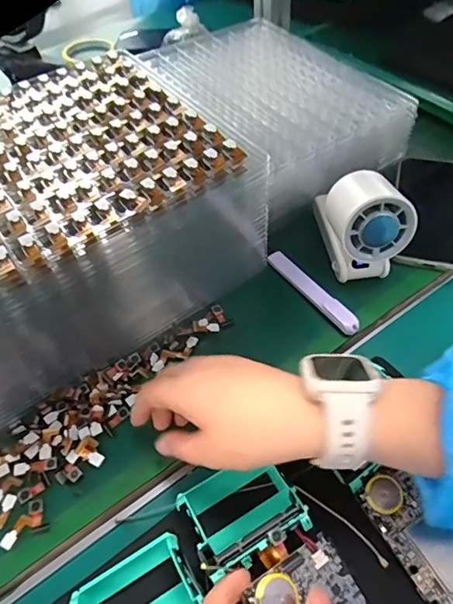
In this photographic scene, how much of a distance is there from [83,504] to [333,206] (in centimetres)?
31.0

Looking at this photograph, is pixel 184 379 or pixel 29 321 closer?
pixel 184 379

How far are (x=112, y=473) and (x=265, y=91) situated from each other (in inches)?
17.40

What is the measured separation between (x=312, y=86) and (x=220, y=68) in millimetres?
115

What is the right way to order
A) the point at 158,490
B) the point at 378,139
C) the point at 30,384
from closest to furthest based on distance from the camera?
the point at 158,490, the point at 30,384, the point at 378,139

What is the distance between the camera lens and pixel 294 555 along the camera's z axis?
0.271 m

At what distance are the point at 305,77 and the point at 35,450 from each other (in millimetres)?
490

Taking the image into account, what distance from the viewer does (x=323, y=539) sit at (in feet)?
0.925

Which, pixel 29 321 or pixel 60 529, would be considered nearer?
pixel 60 529

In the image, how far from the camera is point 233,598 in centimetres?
24.8

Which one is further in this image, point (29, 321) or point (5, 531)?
point (29, 321)

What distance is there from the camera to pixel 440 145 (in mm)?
605

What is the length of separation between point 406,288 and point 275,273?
5.01 inches

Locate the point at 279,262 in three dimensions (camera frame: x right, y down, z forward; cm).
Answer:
(5.1, -3.8, 44.0)

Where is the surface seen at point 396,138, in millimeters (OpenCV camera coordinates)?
(194, -186, 517)

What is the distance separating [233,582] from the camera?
255mm

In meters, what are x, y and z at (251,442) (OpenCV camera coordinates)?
(0.014, 0.079, 0.257)

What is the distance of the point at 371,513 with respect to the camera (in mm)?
308

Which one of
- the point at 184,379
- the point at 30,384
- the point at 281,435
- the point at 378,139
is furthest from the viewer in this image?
the point at 378,139

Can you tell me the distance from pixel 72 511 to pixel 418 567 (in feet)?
0.761

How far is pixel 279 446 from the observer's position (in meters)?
0.253

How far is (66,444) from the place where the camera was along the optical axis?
337 mm

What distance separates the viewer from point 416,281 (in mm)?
438
